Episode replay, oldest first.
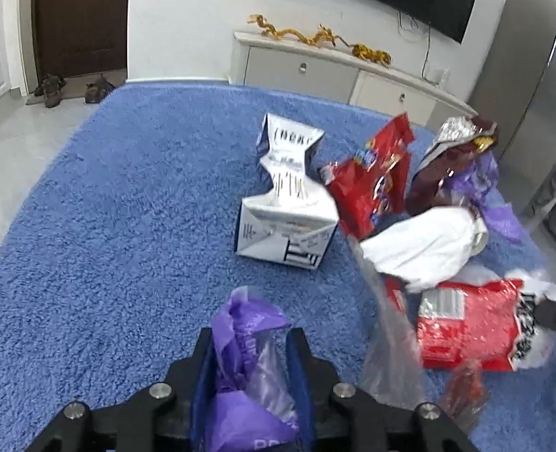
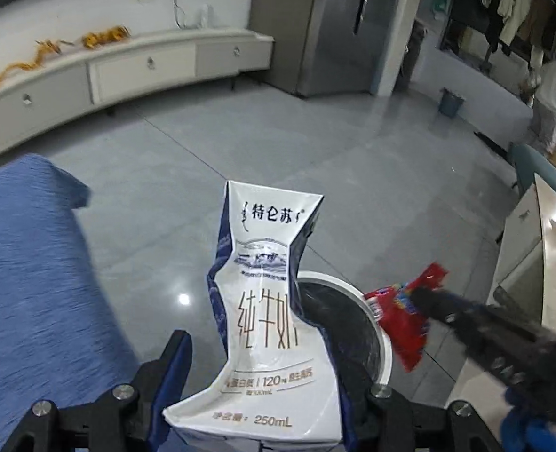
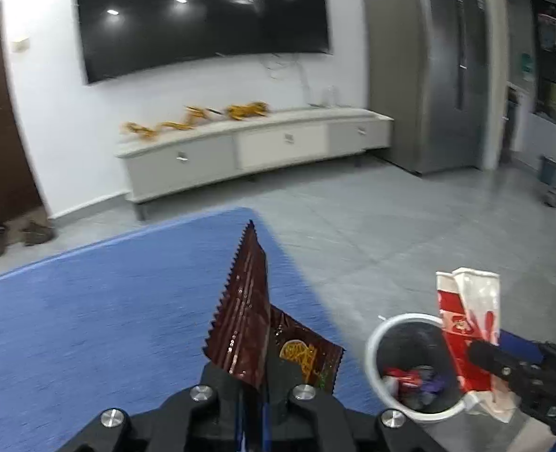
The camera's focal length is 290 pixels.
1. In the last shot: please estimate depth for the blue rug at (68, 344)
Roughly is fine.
It's roughly 28 centimetres from the lens.
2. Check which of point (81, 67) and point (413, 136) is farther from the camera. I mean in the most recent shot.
It's point (413, 136).
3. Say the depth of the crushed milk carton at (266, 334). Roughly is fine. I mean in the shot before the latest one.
That's 11 centimetres.
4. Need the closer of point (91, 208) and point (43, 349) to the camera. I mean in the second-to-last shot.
The closer one is point (43, 349).
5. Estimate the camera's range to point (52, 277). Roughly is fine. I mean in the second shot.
The camera is 16 centimetres from point (52, 277).
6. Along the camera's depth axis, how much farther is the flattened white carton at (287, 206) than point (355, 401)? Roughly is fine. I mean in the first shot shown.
by 9 centimetres
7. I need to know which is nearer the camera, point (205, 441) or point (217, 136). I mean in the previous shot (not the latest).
Point (205, 441) is nearer.
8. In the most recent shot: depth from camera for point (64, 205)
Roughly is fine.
About 148 centimetres.
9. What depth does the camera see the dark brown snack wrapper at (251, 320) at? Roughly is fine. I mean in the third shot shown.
It's about 9 centimetres away.
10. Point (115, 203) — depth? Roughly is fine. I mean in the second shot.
The camera is 86 centimetres from point (115, 203).
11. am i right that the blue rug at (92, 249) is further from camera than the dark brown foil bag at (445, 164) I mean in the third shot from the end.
no
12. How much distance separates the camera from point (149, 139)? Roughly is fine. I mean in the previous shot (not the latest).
Maybe 116 centimetres.
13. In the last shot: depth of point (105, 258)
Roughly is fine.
43 centimetres.
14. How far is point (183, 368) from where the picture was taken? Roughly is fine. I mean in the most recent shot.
It's 26 centimetres away.
